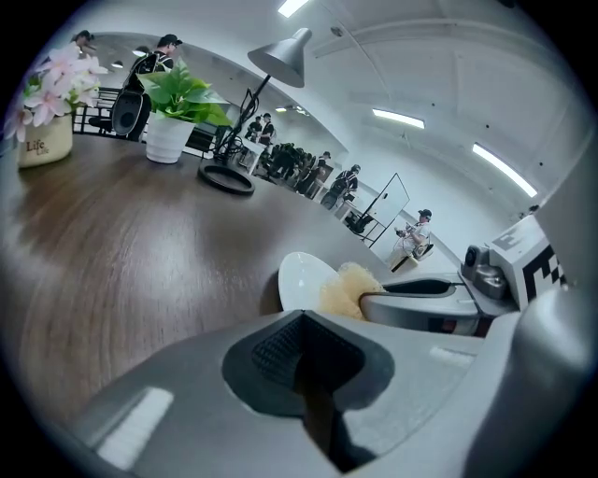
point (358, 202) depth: 3.499 metres
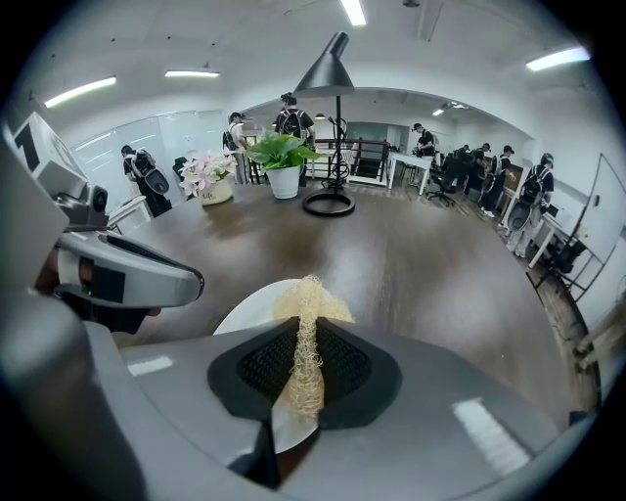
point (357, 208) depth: 0.369 metres
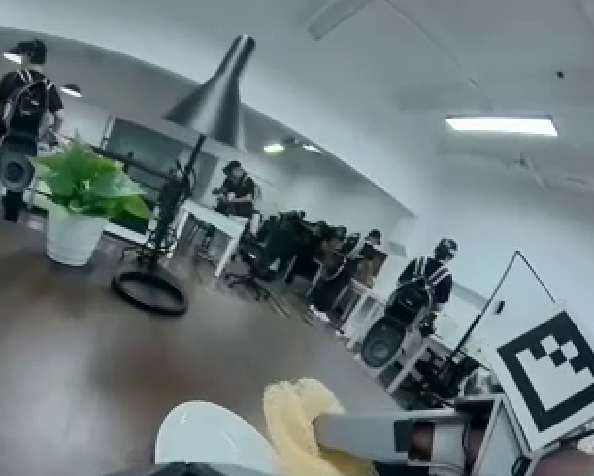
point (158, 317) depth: 0.382 metres
